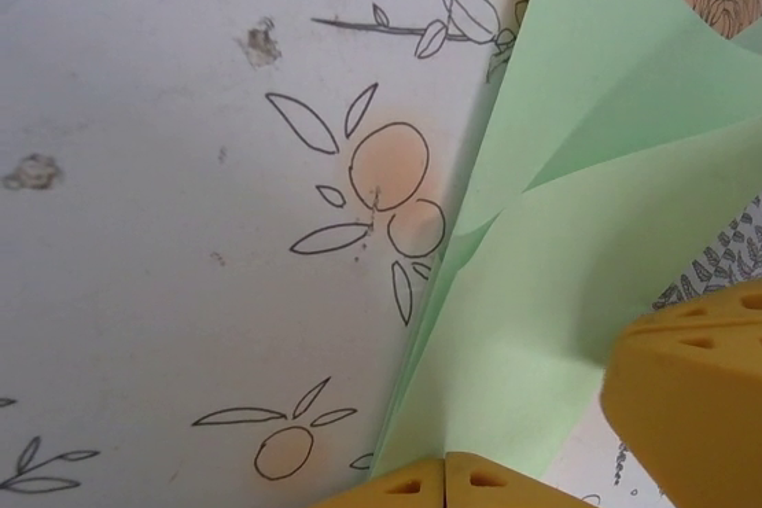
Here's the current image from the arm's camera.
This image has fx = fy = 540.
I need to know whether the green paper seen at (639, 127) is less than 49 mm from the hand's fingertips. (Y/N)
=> N.
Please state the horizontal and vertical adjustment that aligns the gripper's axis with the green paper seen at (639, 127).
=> 35 mm right; 55 mm up.
